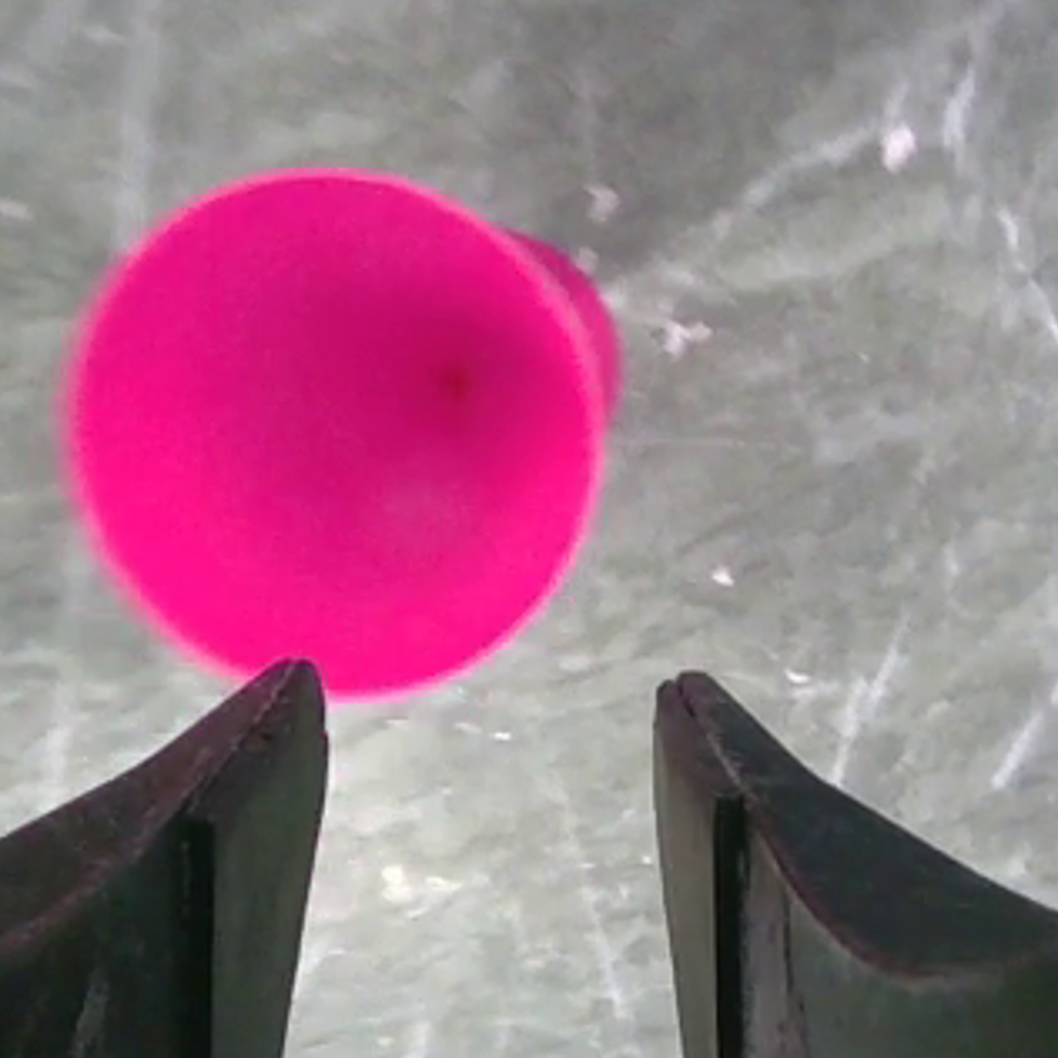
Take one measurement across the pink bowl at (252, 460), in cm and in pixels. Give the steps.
Real size ≈ 8.5 cm
Edges: (72, 370), (598, 489)
Apparent size = √((598 − 72)² + (489 − 370)²) = 539 px
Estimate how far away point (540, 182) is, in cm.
35.3
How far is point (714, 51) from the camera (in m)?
0.34
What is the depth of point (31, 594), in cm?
39.2
